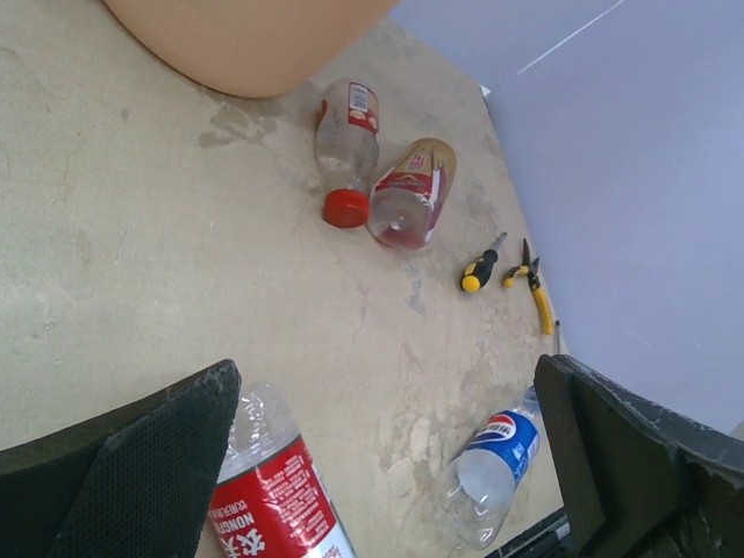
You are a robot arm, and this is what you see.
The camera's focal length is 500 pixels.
Input: If the bottle at column 348, row 151 were moved across to the opposite side of the gripper, which way would it go in the image, left or right? Format: JSON
Output: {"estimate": "right"}
Input: Suppose the picture were reflected as in a mirror. Where would the gripper sit relative to the bottle at column 348, row 151, right or left? Format: JSON
Output: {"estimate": "left"}
